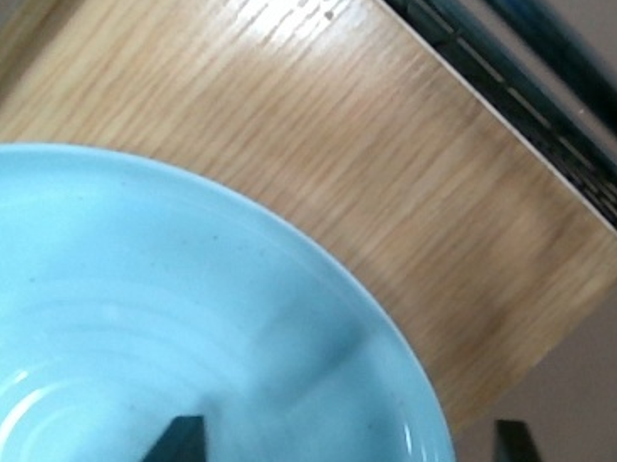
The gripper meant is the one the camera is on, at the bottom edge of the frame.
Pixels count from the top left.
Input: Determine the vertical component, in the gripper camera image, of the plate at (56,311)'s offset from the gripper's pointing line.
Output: up 0.037m
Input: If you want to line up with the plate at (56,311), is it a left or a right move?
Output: left
